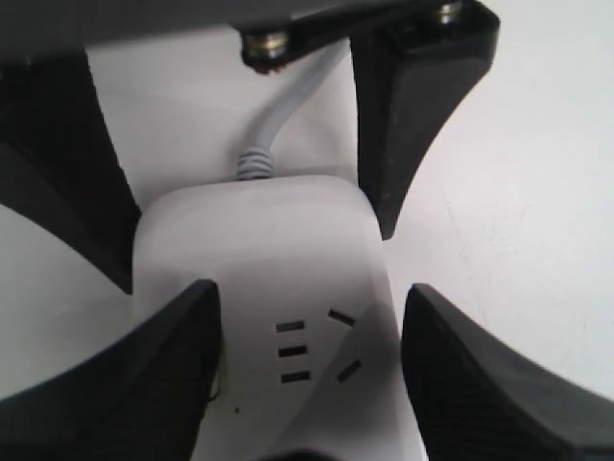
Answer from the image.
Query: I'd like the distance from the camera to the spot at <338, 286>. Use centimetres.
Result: Looks like 12cm.
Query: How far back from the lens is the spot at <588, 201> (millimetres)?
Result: Somewhere near 167mm.
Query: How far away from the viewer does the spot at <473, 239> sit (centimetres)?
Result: 16cm from the camera.
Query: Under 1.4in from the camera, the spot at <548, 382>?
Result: No
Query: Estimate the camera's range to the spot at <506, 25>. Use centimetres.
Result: Roughly 18cm from the viewpoint.
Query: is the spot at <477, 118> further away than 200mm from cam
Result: No
